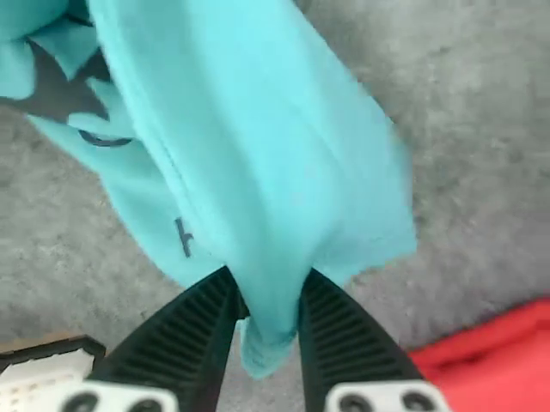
Q1. For this image, is the camera closer to the spot at pixel (482,76) or not, when compared with the spot at pixel (476,263)?
a. Yes b. No
A1. a.

Q2. At what distance from the camera does the spot at pixel (460,90) appear?
a. 17.5 centimetres b. 47.0 centimetres c. 28.7 centimetres
A2. a.

Q3. Is the spot at pixel (379,28) or the spot at pixel (459,334) the nearer one?
a. the spot at pixel (459,334) b. the spot at pixel (379,28)
A3. b.

Q4. nearer the camera? the spot at pixel (522,343) or the spot at pixel (23,104)
a. the spot at pixel (23,104) b. the spot at pixel (522,343)
A4. a.

